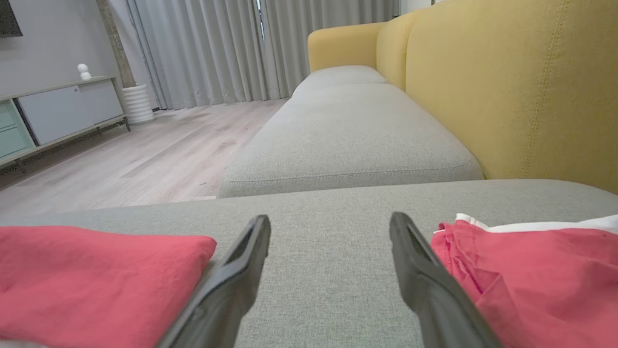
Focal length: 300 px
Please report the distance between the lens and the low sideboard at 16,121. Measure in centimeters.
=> ~189.2 cm
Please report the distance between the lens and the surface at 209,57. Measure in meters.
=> ~3.643 m
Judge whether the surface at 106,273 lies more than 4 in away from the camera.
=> yep
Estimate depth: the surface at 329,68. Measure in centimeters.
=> ~268.9 cm
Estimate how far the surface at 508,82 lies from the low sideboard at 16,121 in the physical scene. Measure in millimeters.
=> ~2567 mm
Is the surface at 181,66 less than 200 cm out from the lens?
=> nope
